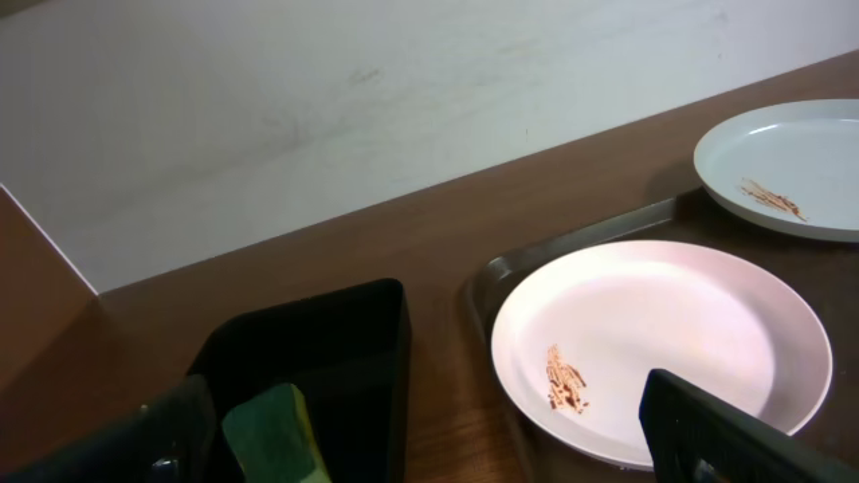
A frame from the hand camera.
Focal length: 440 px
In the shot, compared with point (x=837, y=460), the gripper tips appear higher.
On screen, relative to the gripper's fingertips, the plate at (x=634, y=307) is higher.
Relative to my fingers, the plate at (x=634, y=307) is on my right.
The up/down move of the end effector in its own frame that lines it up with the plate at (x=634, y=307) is 11 centimeters down.
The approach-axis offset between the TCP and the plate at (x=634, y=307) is 19 centimeters.
